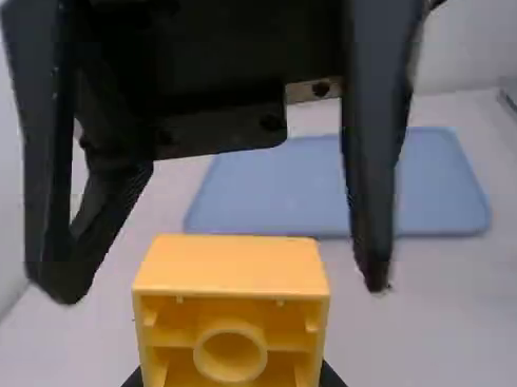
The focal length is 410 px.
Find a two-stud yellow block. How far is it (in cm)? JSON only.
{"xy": [232, 265], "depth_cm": 7.5}
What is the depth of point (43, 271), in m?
0.084
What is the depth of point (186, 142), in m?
0.147
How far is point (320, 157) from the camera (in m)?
0.678
